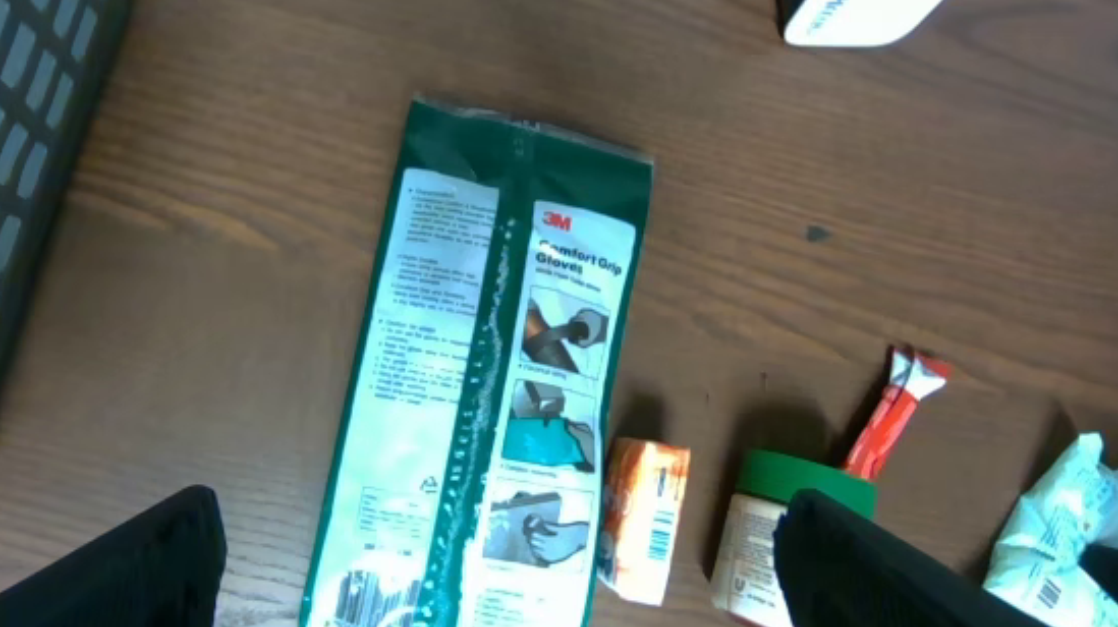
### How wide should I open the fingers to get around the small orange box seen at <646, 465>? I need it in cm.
The physical width of the small orange box seen at <646, 465> comes out to 3.4 cm.

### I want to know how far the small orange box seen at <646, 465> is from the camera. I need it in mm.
Measured from the camera, the small orange box seen at <646, 465> is 322 mm away.

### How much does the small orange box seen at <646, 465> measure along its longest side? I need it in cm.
Judging from the image, the small orange box seen at <646, 465> is about 7.5 cm long.

